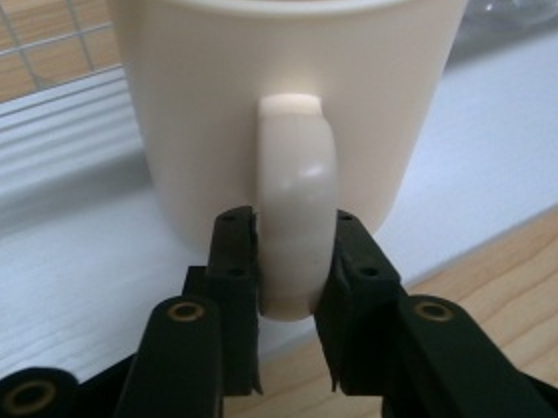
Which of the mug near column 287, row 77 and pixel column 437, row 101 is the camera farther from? My answer is pixel column 437, row 101.
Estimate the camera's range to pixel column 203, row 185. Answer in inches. Somewhere near 3.9 in.
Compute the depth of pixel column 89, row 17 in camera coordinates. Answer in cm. It's about 25.1 cm away.
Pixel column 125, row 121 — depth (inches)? Estimated at 7.1 in.
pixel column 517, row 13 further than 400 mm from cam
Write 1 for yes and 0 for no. 0
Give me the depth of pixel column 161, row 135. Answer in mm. About 105 mm from the camera.
